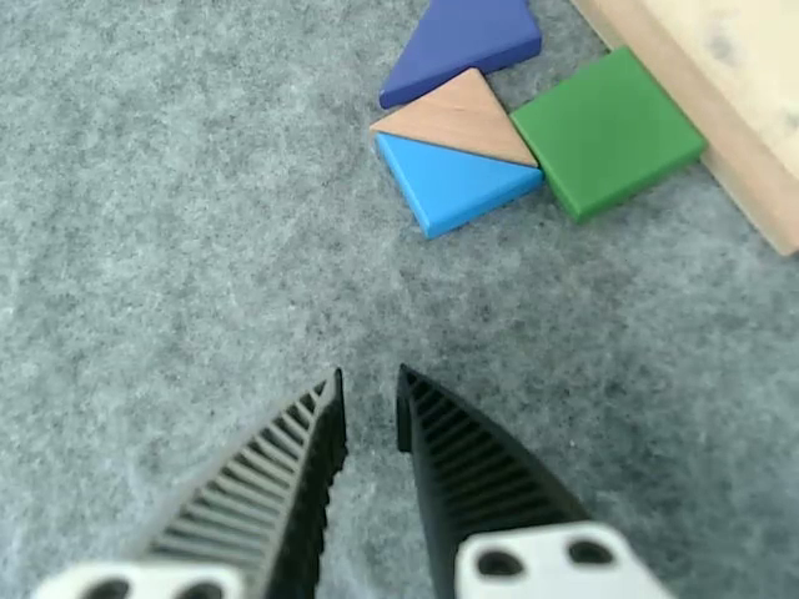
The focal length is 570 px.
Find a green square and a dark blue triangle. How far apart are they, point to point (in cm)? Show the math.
Green square: pixel (604, 130), depth ~ 14.6 cm
Dark blue triangle: pixel (465, 36), depth ~ 16.2 cm
Offset in the image plane ~ 4.6 cm
Depth offset = 16.2 - 14.6 = 1.6 cm
Distance = sqrt(offset in the image plane**2 + depth offset**2) = sqrt(4.6**2 + 1.6**2) = 4.9 cm
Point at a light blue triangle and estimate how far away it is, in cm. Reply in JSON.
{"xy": [452, 181], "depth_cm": 15.1}
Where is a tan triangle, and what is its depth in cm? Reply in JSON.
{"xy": [455, 117], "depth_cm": 15.5}
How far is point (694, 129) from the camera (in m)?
0.145
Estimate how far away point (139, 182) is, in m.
0.179
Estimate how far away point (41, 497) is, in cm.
15.8
